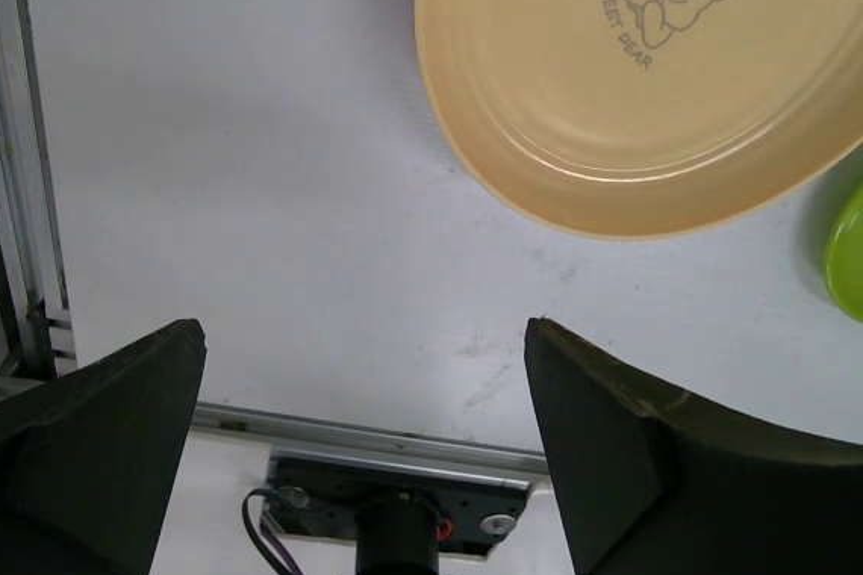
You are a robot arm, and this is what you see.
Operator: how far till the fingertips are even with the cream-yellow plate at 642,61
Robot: 5.2 inches
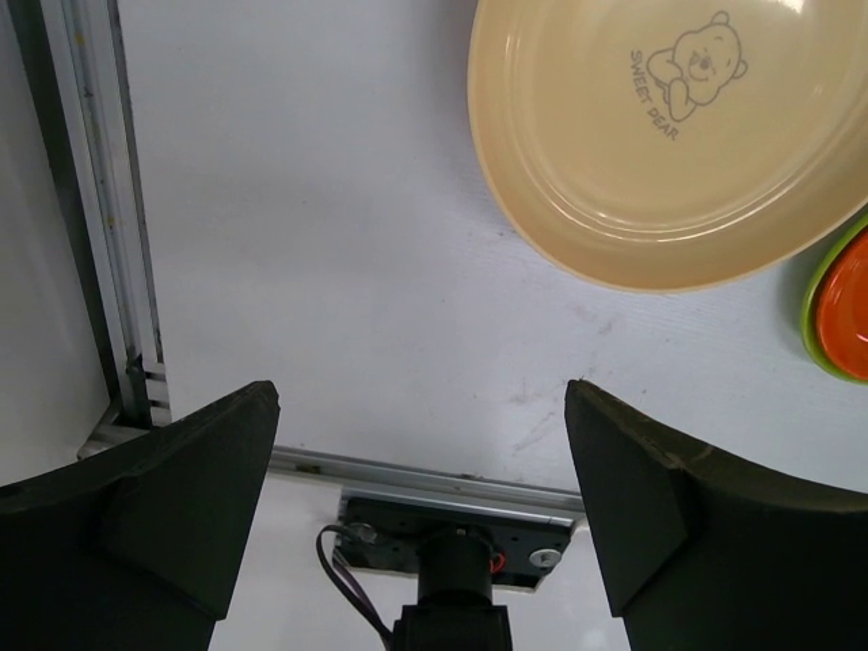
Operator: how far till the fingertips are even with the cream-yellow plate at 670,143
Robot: 5.5 inches
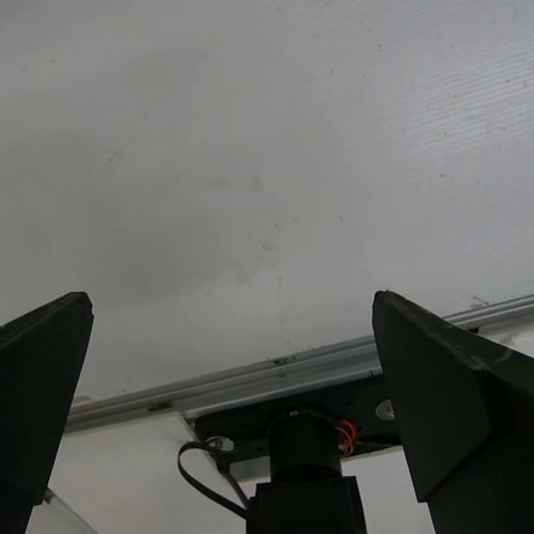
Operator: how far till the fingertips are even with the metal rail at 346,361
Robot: 3.9 inches
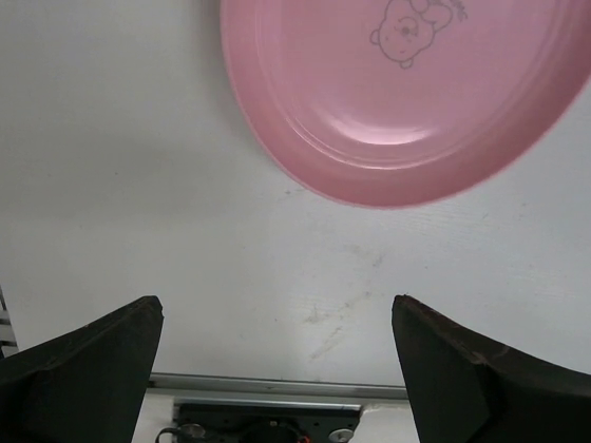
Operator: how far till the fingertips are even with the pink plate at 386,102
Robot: 5.7 inches
